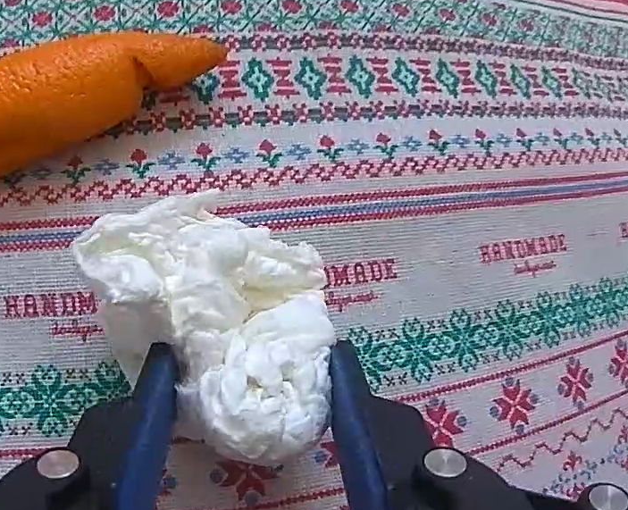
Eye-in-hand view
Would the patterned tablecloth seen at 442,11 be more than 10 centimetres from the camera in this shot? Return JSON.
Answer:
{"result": true}
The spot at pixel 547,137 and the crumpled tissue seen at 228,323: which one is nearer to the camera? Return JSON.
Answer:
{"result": "crumpled tissue seen at 228,323"}
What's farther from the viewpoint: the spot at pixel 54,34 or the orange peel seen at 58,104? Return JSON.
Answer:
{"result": "spot at pixel 54,34"}
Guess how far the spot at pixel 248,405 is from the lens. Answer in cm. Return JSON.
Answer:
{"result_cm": 10.8}
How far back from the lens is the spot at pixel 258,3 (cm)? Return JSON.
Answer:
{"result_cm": 18.2}
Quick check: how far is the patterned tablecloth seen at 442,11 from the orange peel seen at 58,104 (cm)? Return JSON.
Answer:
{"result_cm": 15.4}
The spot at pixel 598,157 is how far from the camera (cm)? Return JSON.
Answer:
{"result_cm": 20.5}
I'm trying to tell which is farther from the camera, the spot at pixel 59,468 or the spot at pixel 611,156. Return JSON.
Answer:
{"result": "spot at pixel 611,156"}
